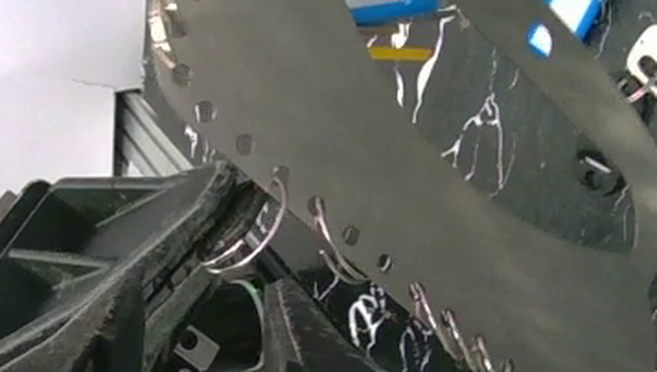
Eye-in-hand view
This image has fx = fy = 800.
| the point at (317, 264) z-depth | 0.507 m |
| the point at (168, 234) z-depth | 0.163 m |
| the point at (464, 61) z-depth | 0.373 m |
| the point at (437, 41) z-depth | 0.387 m |
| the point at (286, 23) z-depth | 0.165 m |
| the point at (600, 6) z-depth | 0.303 m |
